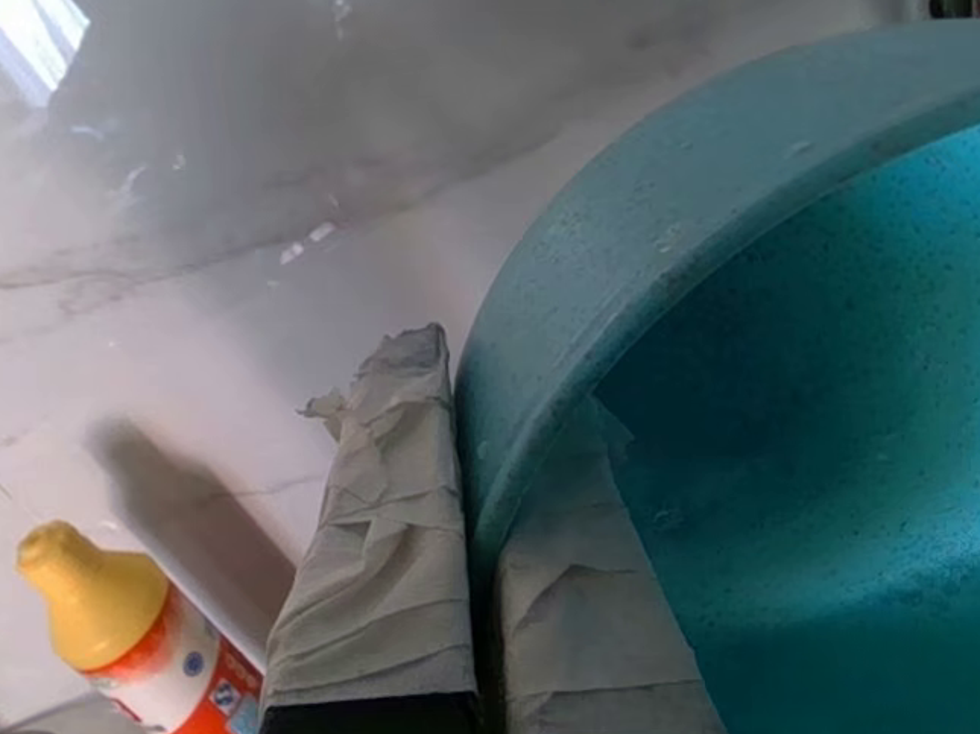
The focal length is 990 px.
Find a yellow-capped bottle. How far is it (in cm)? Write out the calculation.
Location: (140, 657)
Opposite edges: (104, 695), (193, 605)
Size in the image = √((193 - 104)² + (695 - 605)²) = 127 px
True size ≈ 4.9 cm
Depth = focal length · true size / size in the image = 990 · 4.9 / 127 = 38.2 cm
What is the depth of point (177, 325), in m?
0.412
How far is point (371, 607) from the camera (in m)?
0.091
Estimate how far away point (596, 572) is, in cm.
9.5
